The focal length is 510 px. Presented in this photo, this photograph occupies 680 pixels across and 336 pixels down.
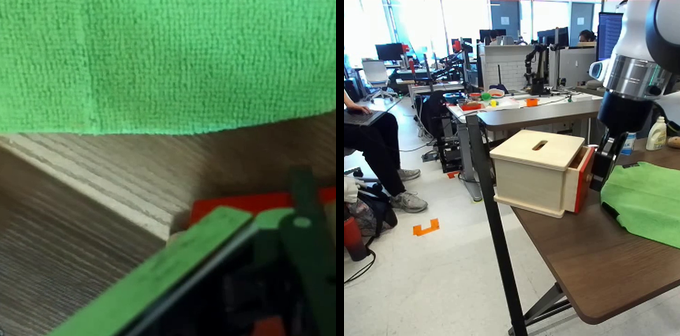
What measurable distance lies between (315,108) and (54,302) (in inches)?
6.51

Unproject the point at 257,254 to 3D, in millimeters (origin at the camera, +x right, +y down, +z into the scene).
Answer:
(19, 19, 112)

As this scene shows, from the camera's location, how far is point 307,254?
4.24 inches

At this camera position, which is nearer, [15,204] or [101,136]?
[101,136]

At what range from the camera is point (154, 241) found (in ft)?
0.806

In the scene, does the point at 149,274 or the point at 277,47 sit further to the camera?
the point at 277,47

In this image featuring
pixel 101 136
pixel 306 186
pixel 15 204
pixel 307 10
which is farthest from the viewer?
pixel 15 204

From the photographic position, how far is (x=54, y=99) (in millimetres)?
209

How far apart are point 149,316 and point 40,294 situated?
0.626ft

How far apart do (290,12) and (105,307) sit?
0.406 ft

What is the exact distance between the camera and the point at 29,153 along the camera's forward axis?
0.229m

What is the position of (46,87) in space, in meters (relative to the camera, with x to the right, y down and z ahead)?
(-0.045, -0.031, 0.207)

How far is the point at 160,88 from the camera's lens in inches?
7.88

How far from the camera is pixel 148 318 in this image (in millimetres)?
96

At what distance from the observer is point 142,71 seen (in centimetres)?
19.7

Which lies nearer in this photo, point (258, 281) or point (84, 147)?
point (258, 281)

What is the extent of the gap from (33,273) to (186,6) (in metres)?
0.153

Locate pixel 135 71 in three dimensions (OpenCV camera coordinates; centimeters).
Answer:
(-1.2, -3.6, 19.8)

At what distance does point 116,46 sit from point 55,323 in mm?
158

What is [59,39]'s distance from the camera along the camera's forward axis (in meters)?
0.196

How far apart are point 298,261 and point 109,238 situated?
153 millimetres

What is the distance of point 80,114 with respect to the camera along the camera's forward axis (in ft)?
0.690

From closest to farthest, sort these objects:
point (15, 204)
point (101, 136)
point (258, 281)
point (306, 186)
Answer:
point (258, 281)
point (306, 186)
point (101, 136)
point (15, 204)
